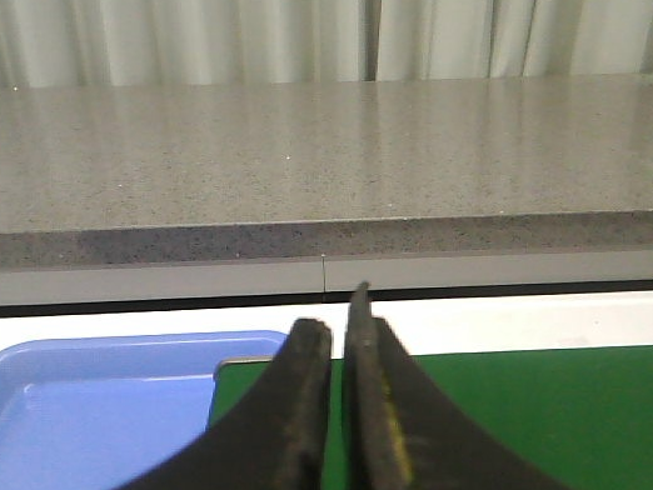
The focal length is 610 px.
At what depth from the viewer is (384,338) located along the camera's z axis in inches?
4.12

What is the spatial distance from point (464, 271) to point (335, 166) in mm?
210

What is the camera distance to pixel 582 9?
1.122 m

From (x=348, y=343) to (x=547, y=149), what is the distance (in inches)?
28.64

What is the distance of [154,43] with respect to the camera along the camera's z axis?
3.696ft

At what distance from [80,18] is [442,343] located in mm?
910

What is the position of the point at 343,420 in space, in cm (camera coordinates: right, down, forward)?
(0.4, 3.7, 13.0)

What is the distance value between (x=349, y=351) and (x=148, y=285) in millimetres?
554

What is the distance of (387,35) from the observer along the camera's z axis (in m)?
1.103

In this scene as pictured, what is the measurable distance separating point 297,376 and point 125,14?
113.9 centimetres

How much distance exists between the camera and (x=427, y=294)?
643 millimetres

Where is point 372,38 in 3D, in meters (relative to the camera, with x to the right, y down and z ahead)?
(0.085, -0.384, 1.120)

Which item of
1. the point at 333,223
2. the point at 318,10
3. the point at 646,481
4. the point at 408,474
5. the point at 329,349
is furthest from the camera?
the point at 318,10

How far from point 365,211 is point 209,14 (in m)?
0.647

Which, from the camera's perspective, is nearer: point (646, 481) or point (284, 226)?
point (646, 481)

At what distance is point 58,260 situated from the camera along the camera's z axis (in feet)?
2.005

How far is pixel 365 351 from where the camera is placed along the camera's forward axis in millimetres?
100

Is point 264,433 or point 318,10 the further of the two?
point 318,10

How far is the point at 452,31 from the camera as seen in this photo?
109.6cm

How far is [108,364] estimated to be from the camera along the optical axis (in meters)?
0.537

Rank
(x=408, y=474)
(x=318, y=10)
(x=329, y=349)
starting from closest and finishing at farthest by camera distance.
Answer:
(x=408, y=474), (x=329, y=349), (x=318, y=10)

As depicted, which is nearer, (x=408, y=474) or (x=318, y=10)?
(x=408, y=474)

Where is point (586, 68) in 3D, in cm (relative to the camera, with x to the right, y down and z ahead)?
(50.1, -34.1, 116.3)
